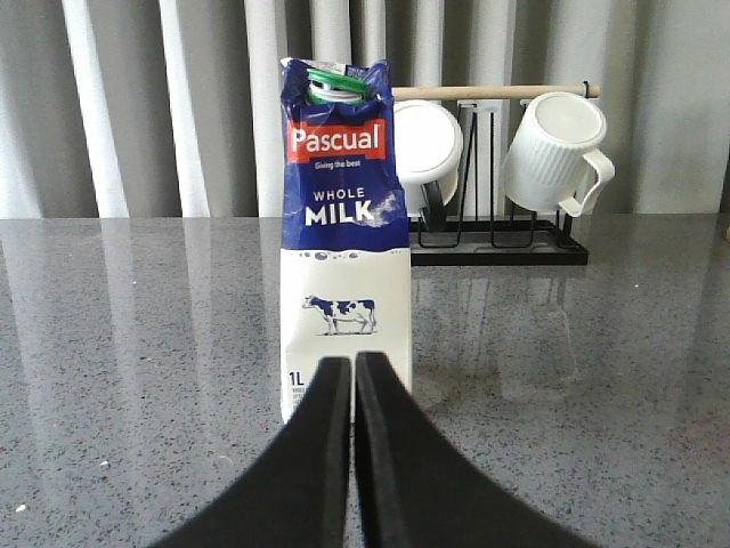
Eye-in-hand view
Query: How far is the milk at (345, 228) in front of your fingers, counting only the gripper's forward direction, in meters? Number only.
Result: 0.169
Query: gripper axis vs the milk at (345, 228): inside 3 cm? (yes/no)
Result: yes
